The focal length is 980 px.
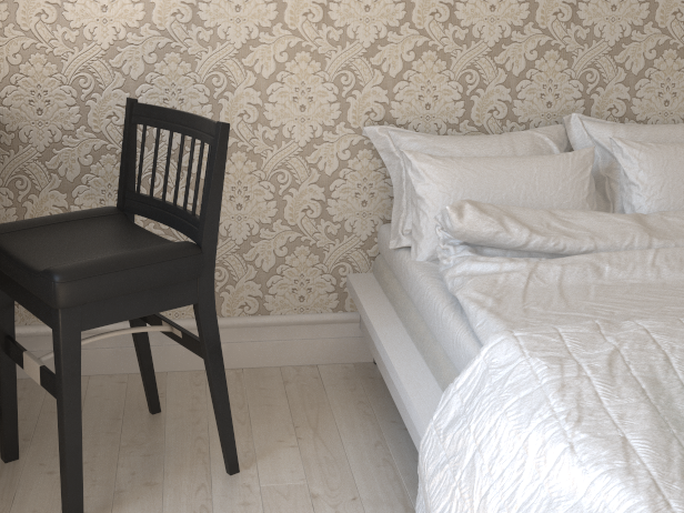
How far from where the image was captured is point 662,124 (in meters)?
2.88

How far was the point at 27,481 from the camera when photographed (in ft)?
7.81

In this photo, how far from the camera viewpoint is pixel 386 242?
2.84 meters

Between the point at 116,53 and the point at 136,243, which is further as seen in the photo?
the point at 116,53

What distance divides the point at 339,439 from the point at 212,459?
1.08 ft

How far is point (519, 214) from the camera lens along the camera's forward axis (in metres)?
2.50

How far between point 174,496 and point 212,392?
245 millimetres

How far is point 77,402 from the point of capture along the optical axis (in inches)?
82.8

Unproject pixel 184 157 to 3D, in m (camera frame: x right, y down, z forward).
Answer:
(-0.45, -0.28, 2.79)

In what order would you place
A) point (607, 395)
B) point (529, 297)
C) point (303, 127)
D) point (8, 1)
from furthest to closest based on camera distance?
point (303, 127), point (8, 1), point (529, 297), point (607, 395)

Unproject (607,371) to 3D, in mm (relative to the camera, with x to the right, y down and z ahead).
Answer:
(444, 188, 1707)

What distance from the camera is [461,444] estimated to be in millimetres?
1793

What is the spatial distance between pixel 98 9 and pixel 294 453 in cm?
129

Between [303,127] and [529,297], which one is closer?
[529,297]

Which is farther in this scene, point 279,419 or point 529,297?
point 279,419

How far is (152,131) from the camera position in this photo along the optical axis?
2.75 m

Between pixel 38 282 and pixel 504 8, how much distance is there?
1.55 metres

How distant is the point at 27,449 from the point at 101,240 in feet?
2.02

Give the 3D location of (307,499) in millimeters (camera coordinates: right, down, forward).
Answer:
(-82, 545, 2340)

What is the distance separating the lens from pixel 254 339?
298 centimetres

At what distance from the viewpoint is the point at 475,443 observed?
5.75 ft

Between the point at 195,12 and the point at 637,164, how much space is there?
1.29 metres

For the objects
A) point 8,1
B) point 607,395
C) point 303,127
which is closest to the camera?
point 607,395
